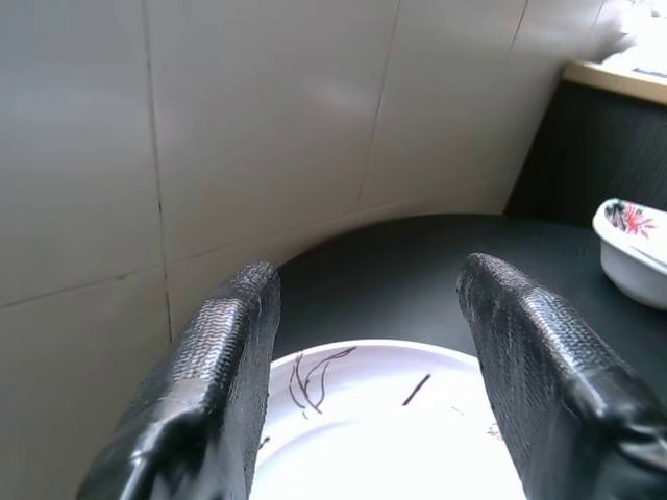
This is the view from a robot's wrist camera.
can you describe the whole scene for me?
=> two dark, textured gripper fingers reach over a white plate with thin dark line drawings on a black surface. a white bowl with a red floral pattern sits off to the right, near a dark panel with a wood-coloured top edge. pale tiles cover the wall behind.
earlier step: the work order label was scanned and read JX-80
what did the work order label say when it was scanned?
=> JX-80
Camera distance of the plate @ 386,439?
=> I'd say 20.9cm.
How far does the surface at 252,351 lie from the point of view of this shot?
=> Estimated at 7.1cm.
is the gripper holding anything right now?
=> no, its fingers are open
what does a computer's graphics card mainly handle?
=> rendering images and video
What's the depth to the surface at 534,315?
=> 6.9cm.
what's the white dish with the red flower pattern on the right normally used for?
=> it's normally used for holding or serving food.
